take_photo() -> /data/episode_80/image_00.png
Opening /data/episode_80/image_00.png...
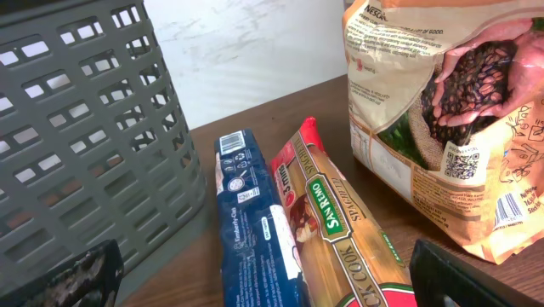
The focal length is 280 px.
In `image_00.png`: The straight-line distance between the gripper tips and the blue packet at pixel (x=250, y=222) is 14 centimeters.
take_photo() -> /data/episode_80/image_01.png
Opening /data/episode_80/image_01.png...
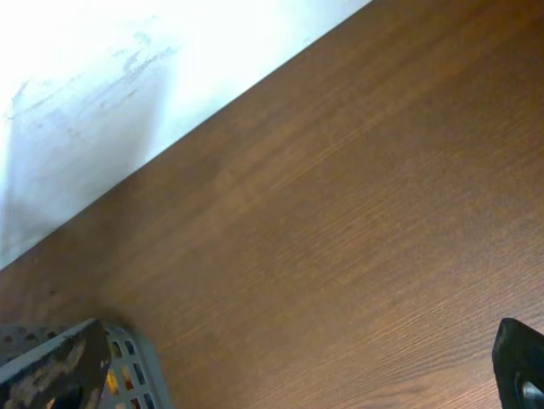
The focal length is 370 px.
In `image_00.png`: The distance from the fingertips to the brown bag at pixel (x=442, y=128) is 17 centimeters.
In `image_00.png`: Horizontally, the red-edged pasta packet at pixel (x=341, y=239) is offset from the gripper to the right.
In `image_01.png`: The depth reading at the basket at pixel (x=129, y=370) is 43 centimeters.
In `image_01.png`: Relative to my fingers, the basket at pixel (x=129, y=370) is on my left.
